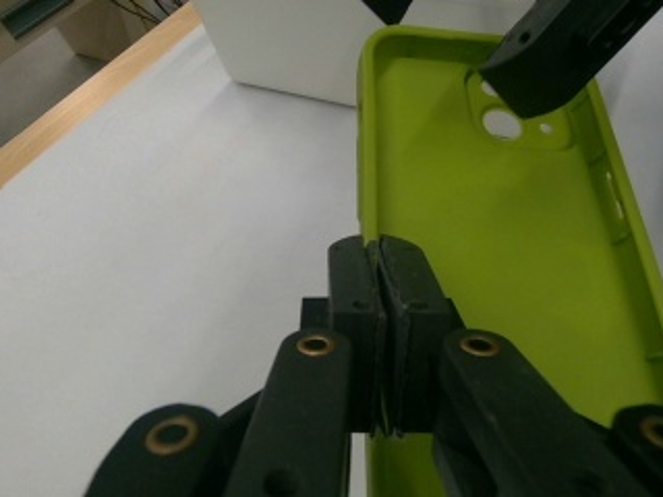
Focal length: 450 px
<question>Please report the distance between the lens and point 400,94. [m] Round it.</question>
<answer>0.13 m</answer>
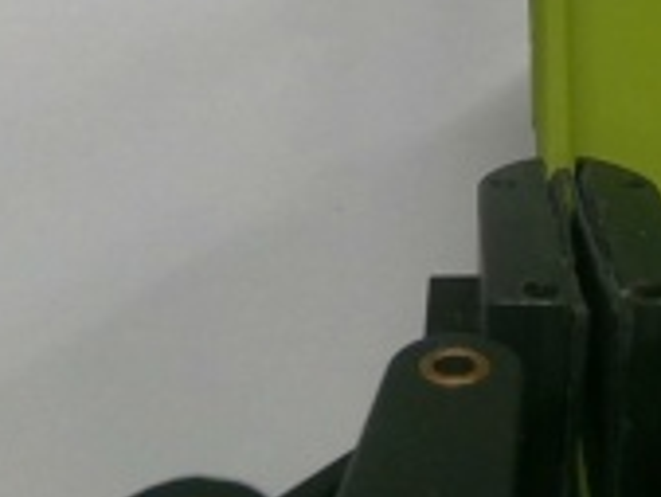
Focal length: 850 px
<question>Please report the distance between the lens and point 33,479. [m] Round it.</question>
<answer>0.16 m</answer>
